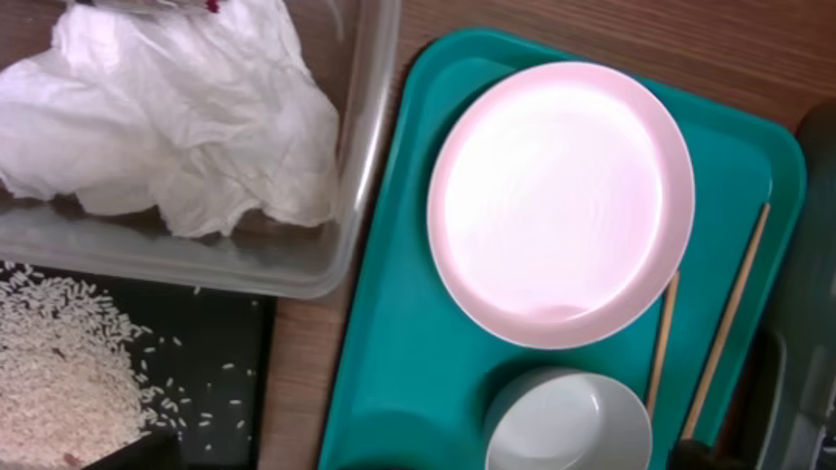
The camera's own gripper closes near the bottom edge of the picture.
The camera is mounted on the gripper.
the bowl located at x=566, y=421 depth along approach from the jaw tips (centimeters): 21.9
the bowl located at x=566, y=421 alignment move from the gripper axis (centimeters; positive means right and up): 10.3, -18.5
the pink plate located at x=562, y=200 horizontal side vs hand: right
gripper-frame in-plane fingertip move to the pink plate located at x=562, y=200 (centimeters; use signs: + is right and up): 9.1, -3.0
